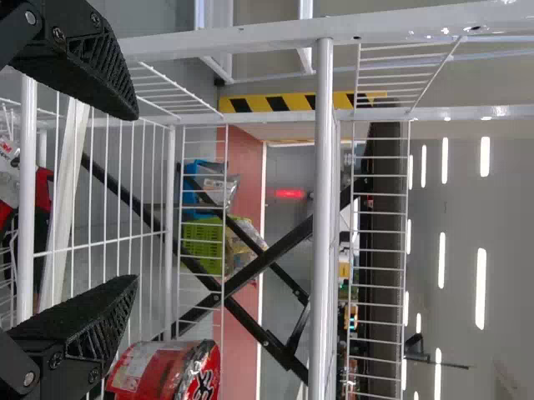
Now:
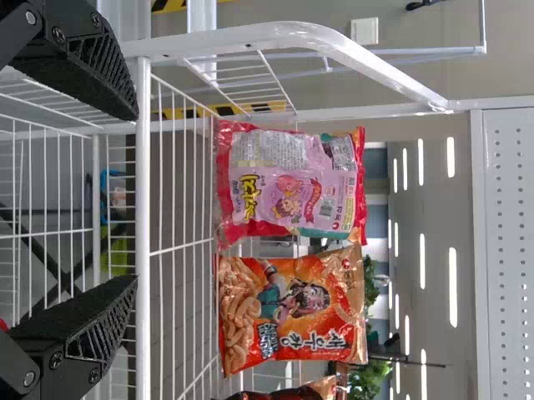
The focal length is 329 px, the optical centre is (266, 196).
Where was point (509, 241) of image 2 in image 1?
out of view
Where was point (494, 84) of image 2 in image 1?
[515, 84]
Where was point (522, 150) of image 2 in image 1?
out of view
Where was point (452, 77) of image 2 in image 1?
[471, 76]
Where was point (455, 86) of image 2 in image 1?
[474, 85]
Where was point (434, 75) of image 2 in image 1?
[452, 73]
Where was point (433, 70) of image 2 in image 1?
[452, 67]
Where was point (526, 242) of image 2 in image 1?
out of view
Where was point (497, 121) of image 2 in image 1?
out of view
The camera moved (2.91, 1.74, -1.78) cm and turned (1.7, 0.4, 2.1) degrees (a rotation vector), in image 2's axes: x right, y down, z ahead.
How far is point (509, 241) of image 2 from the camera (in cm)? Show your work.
Match in image 1: out of view, so can't triangulate
Estimated depth ≈ 43.2 cm
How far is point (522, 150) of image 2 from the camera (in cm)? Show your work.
Match in image 1: out of view, so can't triangulate
Estimated depth ≈ 43.0 cm
